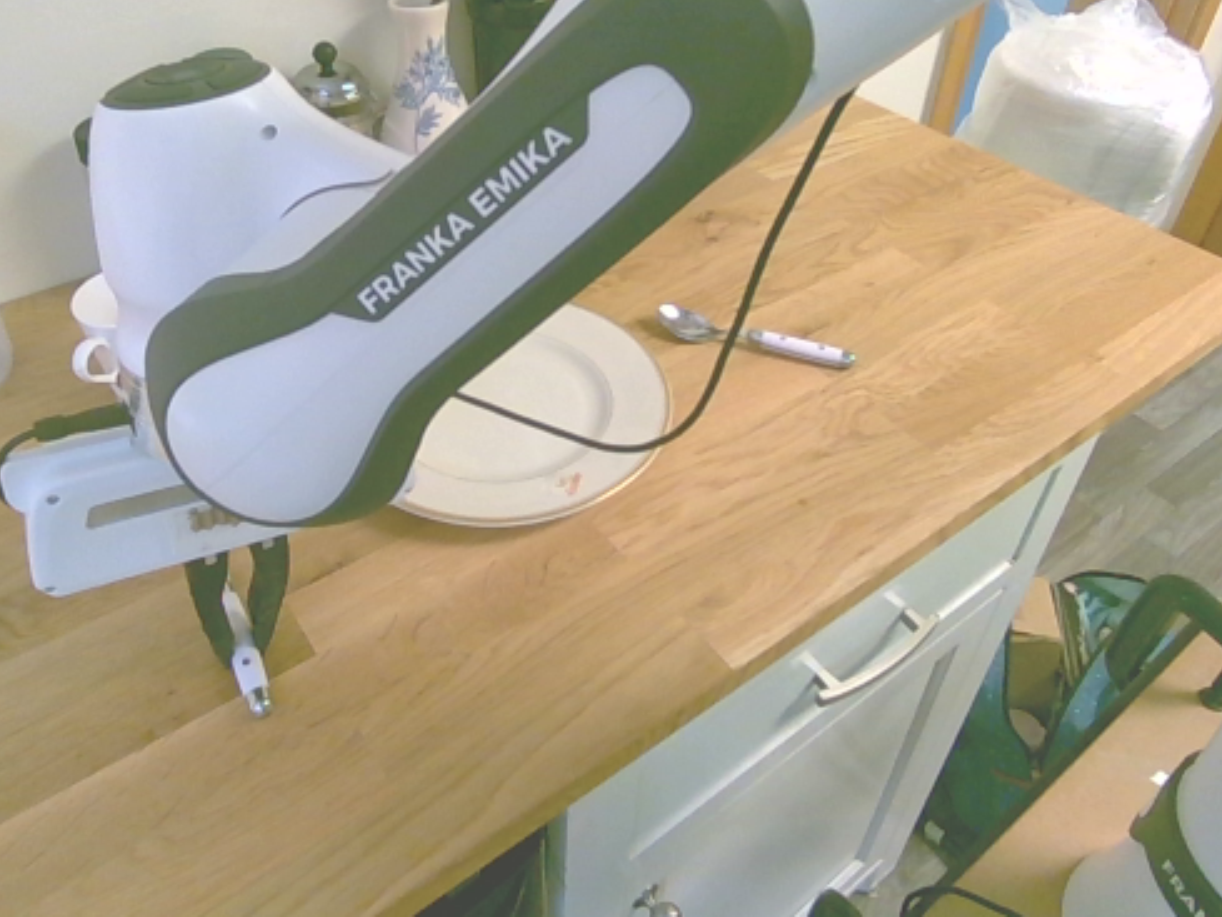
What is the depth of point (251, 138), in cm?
38.6
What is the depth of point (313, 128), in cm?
39.7
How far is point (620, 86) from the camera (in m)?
0.261
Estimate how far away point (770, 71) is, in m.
0.257
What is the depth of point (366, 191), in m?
0.390
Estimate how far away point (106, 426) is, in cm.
46.2
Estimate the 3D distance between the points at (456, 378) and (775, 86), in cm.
12.6
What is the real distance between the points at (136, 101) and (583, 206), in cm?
20.2
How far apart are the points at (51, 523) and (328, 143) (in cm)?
22.8
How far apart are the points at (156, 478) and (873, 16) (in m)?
0.375
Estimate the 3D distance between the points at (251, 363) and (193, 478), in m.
0.052
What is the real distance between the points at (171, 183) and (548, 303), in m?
0.177
